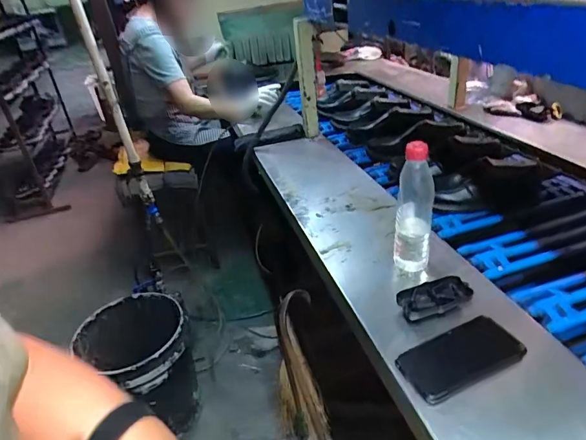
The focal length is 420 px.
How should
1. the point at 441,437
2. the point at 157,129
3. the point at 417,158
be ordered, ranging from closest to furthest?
the point at 441,437 → the point at 417,158 → the point at 157,129

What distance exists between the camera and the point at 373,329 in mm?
711

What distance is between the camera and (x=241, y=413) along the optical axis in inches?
57.29

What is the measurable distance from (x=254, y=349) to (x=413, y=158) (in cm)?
115.4

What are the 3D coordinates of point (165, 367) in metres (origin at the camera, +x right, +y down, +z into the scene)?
(-0.349, 0.405, 1.154)

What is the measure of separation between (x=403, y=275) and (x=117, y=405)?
53.9cm

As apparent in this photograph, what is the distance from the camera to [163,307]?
53.78 inches

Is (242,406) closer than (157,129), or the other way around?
(242,406)

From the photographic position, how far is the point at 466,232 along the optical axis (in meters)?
0.924

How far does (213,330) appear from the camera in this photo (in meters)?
1.708

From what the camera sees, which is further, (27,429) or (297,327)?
(297,327)

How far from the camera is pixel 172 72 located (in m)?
1.643

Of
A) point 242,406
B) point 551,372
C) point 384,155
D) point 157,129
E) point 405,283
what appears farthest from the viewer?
point 157,129

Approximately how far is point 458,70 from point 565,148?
437 millimetres

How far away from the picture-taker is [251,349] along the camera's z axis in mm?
1597

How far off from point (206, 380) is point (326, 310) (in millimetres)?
528

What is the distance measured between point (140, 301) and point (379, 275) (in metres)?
0.885

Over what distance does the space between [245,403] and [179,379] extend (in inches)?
14.08

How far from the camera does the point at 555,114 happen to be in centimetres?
135.5

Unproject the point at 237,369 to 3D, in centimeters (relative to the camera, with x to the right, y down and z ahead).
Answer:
(-20.2, 54.3, 152.7)

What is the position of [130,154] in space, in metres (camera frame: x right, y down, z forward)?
(-0.503, -0.204, 1.305)

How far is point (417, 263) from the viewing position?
732mm

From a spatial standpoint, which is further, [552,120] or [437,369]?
[552,120]
